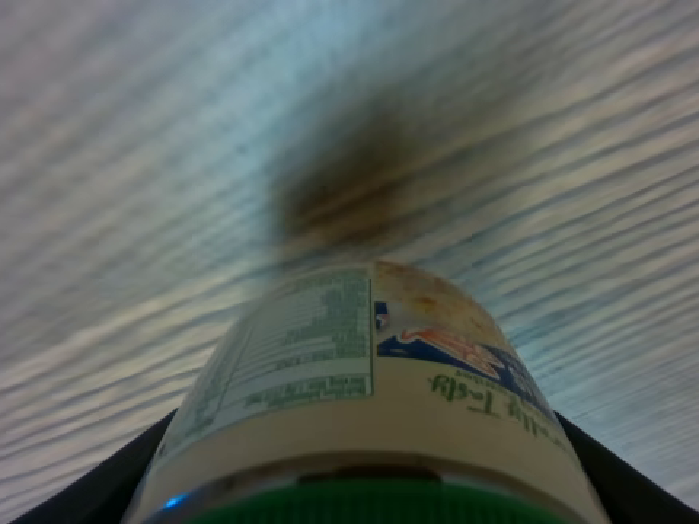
Quick one: depth of the spot at pixel (34, 437)? Roughly is fine. Tell me briefly.
=> Its depth is about 7in.
Which one is deeper in the image, the spot at pixel (210, 48) or the spot at pixel (185, 383)? Tell me briefly.
=> The farther one is the spot at pixel (185, 383).
The spot at pixel (34, 437) from the spot at pixel (364, 194), distance? Roughly is fine. Tell me briefly.
=> The distance is about 6in.
Which is closer to the camera if you compare the spot at pixel (449, 406) and the spot at pixel (597, 392)? Tell me briefly.
=> It looks like the spot at pixel (449, 406) is nearer.
Are the camera and the spot at pixel (364, 194) separated by more than 3.8in?
=> yes
What's the depth to the spot at pixel (388, 204)? Roughly is fine. Tell me briefly.
=> That's 6in.
